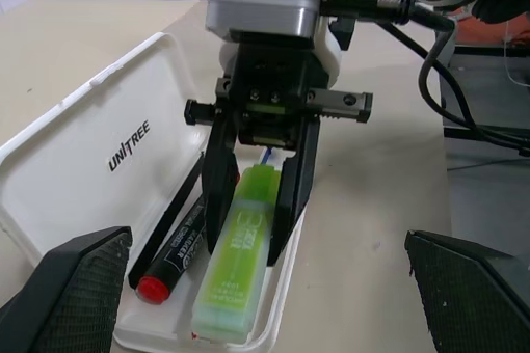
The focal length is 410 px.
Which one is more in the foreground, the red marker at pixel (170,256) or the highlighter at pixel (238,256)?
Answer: highlighter
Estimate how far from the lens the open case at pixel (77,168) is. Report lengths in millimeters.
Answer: 206
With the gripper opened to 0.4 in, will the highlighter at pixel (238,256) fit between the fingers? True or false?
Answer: False
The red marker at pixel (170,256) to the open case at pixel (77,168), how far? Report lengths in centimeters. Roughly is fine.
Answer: 7
